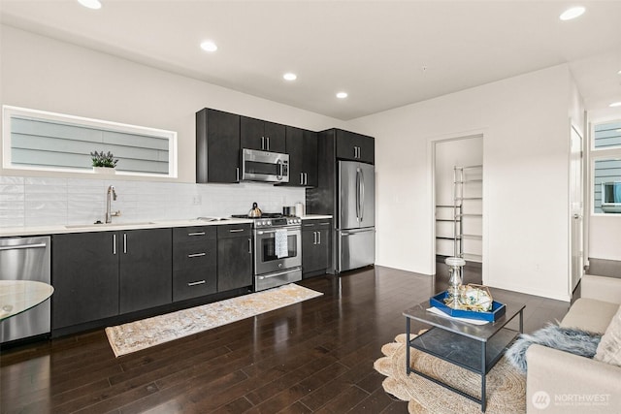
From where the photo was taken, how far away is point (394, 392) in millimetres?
1941

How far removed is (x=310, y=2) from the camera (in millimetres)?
2559

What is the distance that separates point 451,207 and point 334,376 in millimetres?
5076

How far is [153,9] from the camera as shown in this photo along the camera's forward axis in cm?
265

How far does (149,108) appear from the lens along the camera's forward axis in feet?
12.4

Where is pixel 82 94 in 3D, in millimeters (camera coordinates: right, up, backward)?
(-2518, 1246, -3311)

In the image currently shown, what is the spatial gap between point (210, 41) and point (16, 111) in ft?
6.79

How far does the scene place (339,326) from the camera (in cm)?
299

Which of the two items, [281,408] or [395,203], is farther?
[395,203]

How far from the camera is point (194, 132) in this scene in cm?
418

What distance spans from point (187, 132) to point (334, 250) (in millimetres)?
2932

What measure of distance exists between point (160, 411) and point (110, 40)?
3.50 meters

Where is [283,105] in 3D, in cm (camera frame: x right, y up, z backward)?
(-47, 180, -530)

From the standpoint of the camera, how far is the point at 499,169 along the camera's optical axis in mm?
4234

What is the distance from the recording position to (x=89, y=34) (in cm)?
305

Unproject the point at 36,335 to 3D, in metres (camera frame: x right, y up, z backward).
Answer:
(-2.41, -1.14, -2.63)

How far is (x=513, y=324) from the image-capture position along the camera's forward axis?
9.65 feet

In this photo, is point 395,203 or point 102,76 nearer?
point 102,76

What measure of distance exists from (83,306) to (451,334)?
3.33 metres

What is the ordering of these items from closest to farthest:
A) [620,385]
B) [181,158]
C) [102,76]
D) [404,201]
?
[620,385], [102,76], [181,158], [404,201]

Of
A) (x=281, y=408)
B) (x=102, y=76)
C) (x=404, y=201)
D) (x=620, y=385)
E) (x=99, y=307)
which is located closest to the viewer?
(x=620, y=385)

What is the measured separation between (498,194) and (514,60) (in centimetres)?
172

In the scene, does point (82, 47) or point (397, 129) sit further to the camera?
point (397, 129)
